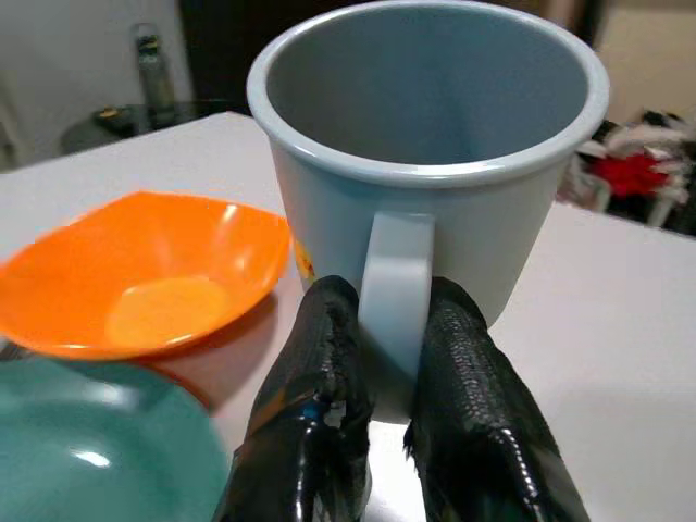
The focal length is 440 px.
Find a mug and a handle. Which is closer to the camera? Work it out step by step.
Mug: at (424, 122), depth ≈ 15.4 cm
Handle: at (395, 294), depth ≈ 7.4 cm
Compare the depths: 7.4 < 15.4
Closer to the camera: handle
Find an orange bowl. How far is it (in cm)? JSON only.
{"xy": [144, 276], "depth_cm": 34.8}
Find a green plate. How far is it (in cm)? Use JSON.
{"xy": [107, 443], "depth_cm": 22.5}
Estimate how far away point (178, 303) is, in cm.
32.7
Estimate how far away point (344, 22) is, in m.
0.125
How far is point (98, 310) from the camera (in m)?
0.315
